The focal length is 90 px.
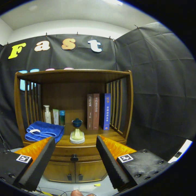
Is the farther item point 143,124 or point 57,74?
point 143,124

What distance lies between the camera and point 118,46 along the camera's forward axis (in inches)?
45.07

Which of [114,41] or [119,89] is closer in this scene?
[119,89]

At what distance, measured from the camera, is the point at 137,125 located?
88.9cm

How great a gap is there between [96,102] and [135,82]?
2.107 ft

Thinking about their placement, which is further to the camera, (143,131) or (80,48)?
(80,48)

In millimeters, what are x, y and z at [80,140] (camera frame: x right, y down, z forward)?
(-70, 226, 370)

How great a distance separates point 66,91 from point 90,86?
0.621 ft

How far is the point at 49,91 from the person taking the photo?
2.023 feet

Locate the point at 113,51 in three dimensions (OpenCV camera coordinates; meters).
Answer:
(0.278, -0.811, 1.186)

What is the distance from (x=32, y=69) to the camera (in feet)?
2.695

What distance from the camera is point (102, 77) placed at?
48.3cm

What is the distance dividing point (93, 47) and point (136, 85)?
0.824m

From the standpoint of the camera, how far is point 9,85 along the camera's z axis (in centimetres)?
69.5

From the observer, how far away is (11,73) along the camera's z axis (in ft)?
2.313

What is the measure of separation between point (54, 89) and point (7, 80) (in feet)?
2.720

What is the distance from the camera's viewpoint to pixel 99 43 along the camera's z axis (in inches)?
44.35
